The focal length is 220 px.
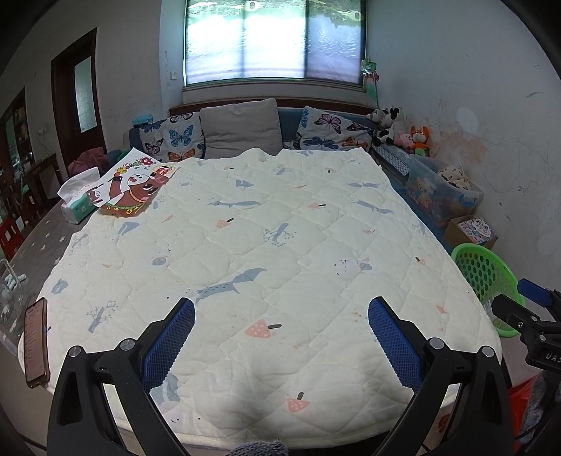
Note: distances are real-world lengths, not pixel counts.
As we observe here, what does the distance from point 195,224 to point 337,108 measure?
1954 mm

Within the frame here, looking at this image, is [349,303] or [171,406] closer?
[171,406]

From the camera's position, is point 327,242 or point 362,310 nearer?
point 362,310

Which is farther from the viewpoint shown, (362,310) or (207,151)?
(207,151)

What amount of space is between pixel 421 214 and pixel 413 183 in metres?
0.210

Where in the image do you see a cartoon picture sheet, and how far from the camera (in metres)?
(135,185), 0.459 metres

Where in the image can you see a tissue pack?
(79,203)

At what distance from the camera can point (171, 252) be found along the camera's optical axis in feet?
1.025

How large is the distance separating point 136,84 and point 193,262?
6.883 feet

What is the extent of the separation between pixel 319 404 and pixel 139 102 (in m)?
2.290

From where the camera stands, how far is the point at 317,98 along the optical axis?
1.951 metres

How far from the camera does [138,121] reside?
55.95 inches

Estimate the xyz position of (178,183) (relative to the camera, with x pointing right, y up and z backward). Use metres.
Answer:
(-0.257, 0.141, -0.498)

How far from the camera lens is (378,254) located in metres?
0.314

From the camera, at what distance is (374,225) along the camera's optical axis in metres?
0.373

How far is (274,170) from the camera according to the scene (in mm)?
550

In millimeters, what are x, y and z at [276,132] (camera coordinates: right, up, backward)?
(-28, 804, -1489)

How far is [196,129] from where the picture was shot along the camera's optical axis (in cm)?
143.9

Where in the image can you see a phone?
[35,342]

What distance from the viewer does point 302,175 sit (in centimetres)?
52.9
